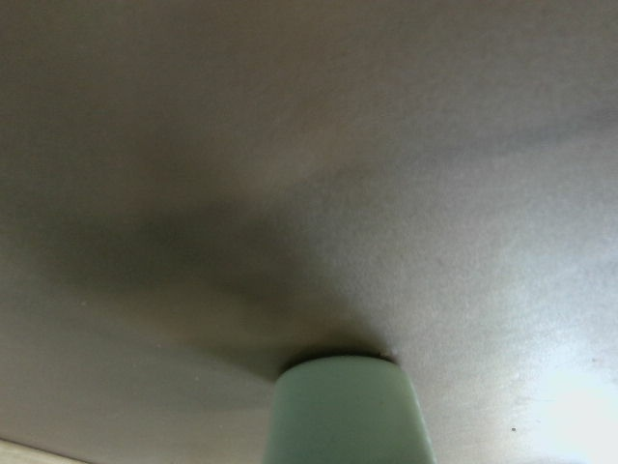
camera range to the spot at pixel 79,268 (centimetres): 12.4
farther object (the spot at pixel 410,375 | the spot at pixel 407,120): spot at pixel 410,375
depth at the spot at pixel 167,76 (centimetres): 7.8
